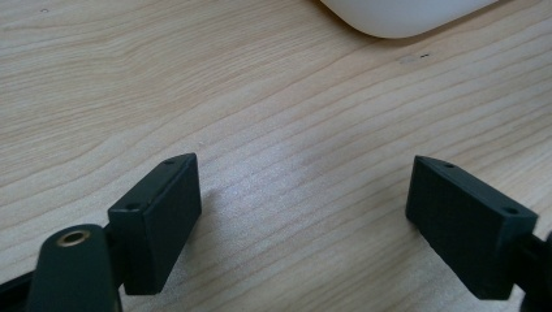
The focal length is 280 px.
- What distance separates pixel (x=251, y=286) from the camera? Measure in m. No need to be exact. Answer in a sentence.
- Pixel (x=251, y=286) lies at roughly 0.09m from the camera.
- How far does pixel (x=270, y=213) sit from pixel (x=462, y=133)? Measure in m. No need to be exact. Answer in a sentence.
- Measured point to point, pixel (x=462, y=133) and pixel (x=270, y=213) are 0.09m apart.
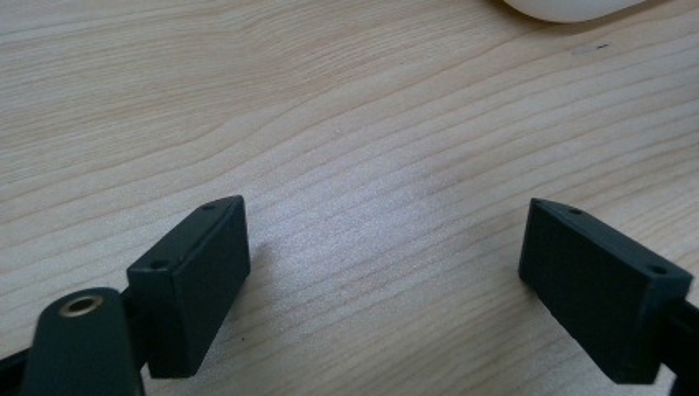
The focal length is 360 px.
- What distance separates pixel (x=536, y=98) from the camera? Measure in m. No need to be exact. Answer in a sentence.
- Pixel (x=536, y=98) lies at roughly 0.13m from the camera.
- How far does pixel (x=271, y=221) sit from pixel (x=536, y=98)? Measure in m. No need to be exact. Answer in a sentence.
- Measured point to point, pixel (x=536, y=98) and pixel (x=271, y=221) are 0.11m apart.
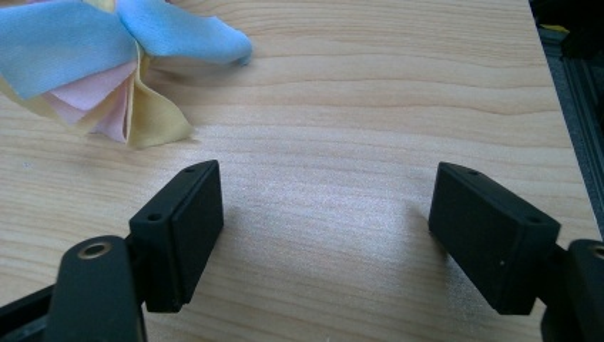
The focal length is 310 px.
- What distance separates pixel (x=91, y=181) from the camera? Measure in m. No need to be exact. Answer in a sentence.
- Pixel (x=91, y=181) lies at roughly 0.11m from the camera.
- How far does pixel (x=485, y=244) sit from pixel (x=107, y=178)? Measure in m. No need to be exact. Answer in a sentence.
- Measured point to point, pixel (x=107, y=178) and pixel (x=485, y=244) are 0.12m apart.
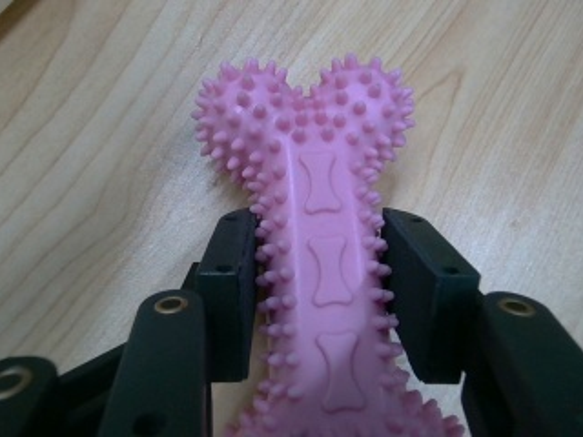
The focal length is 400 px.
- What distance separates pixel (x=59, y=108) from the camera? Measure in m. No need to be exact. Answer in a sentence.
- Pixel (x=59, y=108) lies at roughly 0.12m from the camera.
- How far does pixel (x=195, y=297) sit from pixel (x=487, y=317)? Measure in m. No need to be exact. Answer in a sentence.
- Measured point to point, pixel (x=487, y=317) and pixel (x=195, y=297) are 0.05m apart.
